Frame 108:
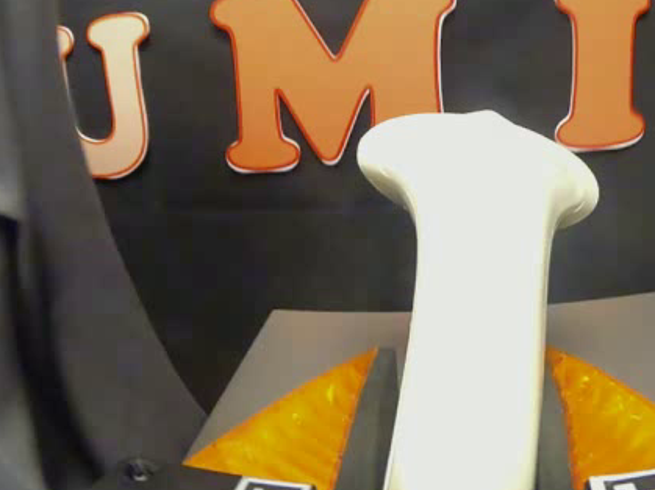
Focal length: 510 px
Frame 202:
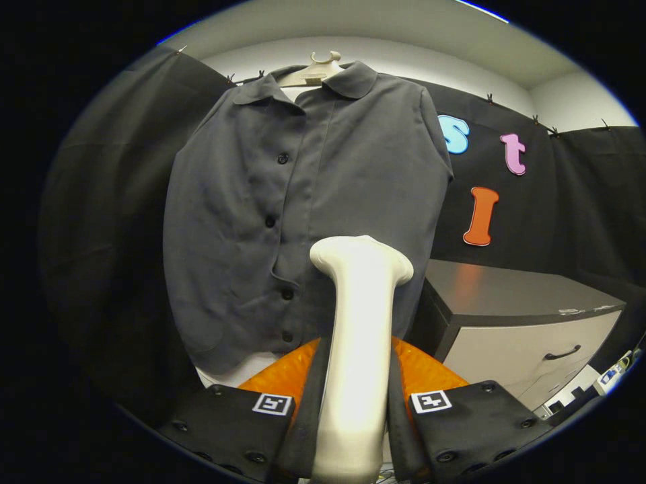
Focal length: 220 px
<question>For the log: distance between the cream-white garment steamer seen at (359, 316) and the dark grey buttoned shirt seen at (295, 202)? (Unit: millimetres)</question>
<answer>195</answer>
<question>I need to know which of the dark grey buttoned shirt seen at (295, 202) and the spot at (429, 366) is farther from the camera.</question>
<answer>dark grey buttoned shirt seen at (295, 202)</answer>
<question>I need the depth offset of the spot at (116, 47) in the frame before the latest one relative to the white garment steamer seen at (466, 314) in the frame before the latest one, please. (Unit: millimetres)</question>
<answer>701</answer>
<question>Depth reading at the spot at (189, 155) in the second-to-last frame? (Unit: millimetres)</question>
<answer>894</answer>
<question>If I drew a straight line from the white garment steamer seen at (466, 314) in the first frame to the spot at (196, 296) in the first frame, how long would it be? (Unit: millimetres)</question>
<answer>940</answer>
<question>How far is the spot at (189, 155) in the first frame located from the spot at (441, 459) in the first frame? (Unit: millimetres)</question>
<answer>867</answer>
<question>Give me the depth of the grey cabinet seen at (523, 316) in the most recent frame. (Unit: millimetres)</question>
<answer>203</answer>
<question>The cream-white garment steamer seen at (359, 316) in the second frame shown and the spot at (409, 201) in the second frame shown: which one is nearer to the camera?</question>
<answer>cream-white garment steamer seen at (359, 316) in the second frame shown</answer>
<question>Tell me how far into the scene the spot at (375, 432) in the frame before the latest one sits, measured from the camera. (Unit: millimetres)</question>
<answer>110</answer>
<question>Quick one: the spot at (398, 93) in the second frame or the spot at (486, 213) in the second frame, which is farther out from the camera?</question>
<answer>spot at (486, 213) in the second frame</answer>
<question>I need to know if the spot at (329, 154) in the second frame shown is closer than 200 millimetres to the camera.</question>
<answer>no</answer>
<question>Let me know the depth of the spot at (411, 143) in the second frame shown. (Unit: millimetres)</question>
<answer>259</answer>
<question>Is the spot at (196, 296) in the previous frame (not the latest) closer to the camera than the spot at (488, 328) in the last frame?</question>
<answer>no</answer>
